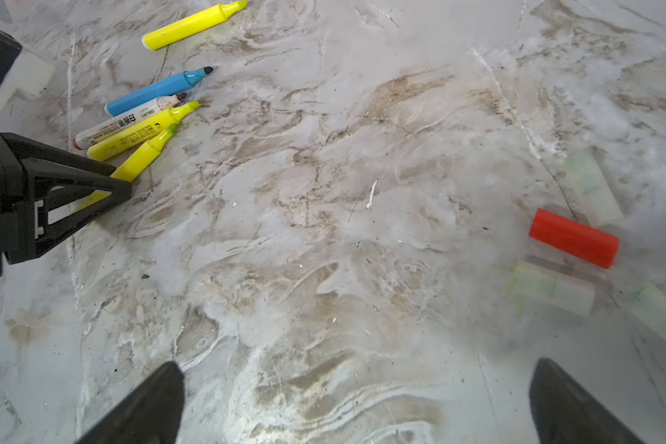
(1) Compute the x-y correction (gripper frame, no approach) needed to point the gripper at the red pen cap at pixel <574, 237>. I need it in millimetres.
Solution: Move 110 mm to the right and 24 mm down.
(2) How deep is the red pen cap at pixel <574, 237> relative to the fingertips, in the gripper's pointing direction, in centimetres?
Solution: About 8.7 cm, forward only.
